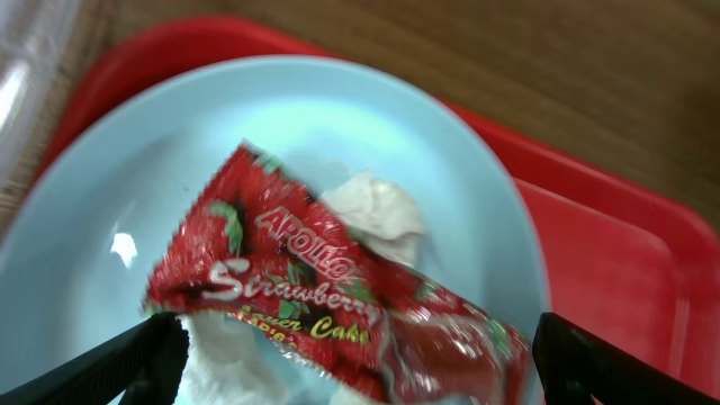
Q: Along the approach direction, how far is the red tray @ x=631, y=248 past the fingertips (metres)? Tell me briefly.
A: Looks like 0.085 meters.
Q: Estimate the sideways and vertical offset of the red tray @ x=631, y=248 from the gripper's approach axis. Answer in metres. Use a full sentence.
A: It's 0.139 meters right and 0.029 meters down in the gripper's frame.
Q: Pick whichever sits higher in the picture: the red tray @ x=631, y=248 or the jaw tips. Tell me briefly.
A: The red tray @ x=631, y=248 is higher in the picture.
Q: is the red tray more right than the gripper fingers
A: yep
